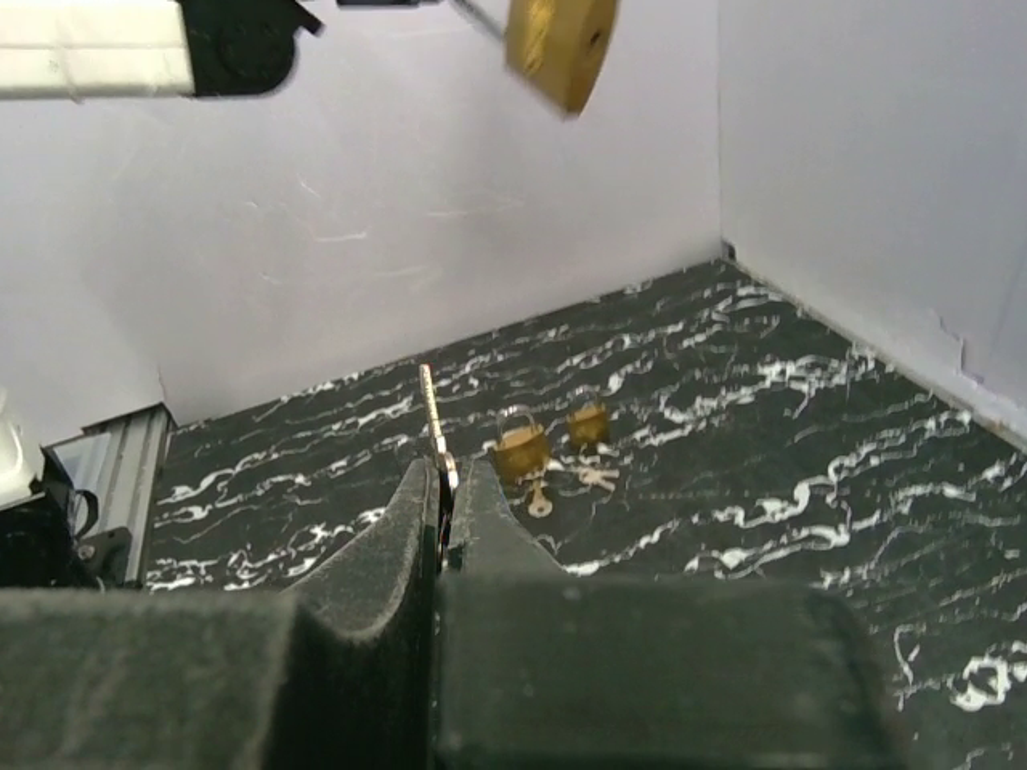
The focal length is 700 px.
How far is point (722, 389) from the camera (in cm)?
66.7
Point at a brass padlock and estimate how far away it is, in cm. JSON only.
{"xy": [523, 445], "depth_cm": 59.7}
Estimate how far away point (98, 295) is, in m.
0.74
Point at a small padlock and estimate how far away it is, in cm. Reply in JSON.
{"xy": [589, 417], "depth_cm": 62.2}
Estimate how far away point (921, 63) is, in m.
0.56
